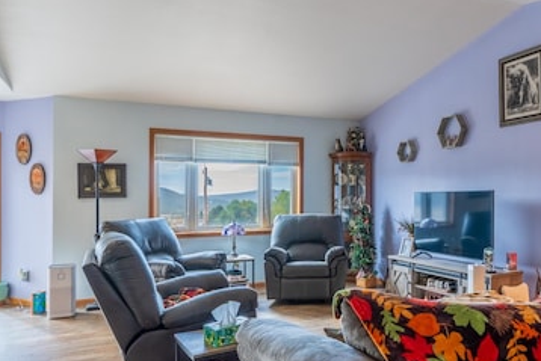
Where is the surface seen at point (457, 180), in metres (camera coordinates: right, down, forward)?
(2.05, 0.00, 4.82)

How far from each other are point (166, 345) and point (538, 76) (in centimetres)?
370

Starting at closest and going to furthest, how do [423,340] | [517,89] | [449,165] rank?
[423,340] < [517,89] < [449,165]

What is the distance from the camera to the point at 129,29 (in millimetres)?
4222

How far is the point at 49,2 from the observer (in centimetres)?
382

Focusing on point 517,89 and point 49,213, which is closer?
point 517,89

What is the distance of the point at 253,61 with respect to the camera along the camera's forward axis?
4.84m

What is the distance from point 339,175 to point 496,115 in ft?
8.45

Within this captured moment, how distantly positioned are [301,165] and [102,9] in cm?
329

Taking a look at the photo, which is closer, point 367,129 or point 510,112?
point 510,112

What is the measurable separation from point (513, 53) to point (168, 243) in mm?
4024

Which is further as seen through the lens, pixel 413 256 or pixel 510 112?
pixel 413 256

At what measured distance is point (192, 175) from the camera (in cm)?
607

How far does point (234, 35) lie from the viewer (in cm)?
437

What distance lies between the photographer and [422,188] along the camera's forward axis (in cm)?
536

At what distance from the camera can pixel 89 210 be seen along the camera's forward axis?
554cm

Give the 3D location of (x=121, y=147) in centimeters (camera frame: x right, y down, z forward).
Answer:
(-169, -38, 569)

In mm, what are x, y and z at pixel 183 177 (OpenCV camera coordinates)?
(-1053, -30, 6032)

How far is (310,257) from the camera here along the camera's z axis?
18.1 feet

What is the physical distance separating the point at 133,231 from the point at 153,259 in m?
0.36

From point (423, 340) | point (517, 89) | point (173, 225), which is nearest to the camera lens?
point (423, 340)

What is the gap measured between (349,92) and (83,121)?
3.09 m

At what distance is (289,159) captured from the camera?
21.2ft
